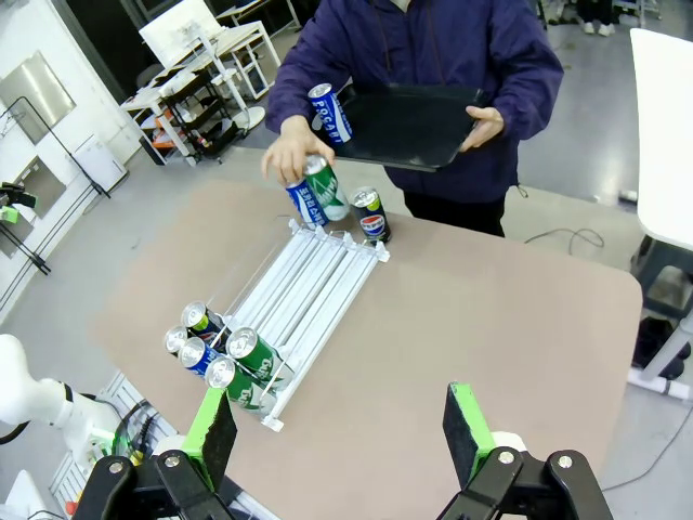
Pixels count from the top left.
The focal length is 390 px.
(1) For the log: distance between the point at column 408, row 322 and the point at column 175, row 18?
A: 6 ft B: 10 ft
Solution: B: 10 ft
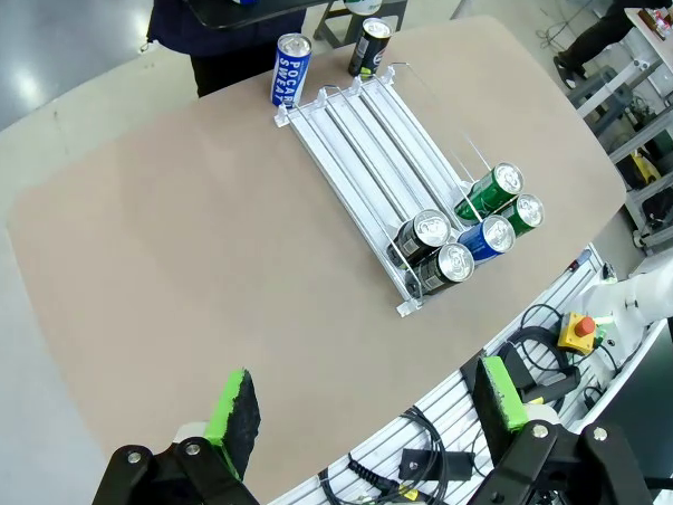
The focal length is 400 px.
(2) For the log: distance between the point at column 122, row 110 and the point at column 115, row 426?
A: 5 ft B: 46 ft C: 22 ft D: 10 ft
Solution: A: 5 ft
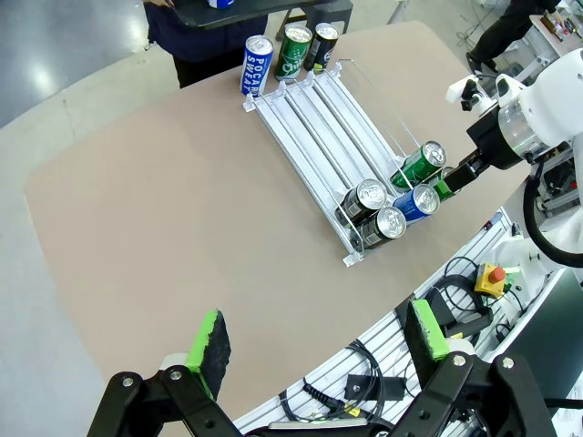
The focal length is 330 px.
(3) For the log: distance between the point at column 531, row 129 and the point at column 462, row 54?
A: 17 ft B: 8 ft C: 2 ft D: 4 ft
Solution: B: 8 ft
